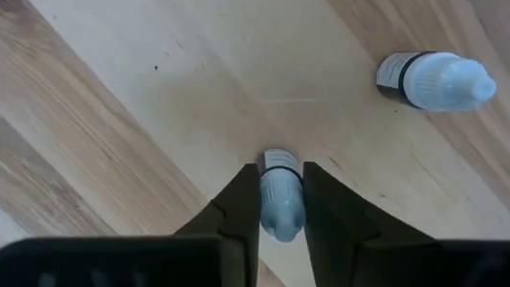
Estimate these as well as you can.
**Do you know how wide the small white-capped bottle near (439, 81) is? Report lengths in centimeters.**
Around 1.7 cm, I'd say.

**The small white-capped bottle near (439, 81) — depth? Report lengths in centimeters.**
Around 8.4 cm.

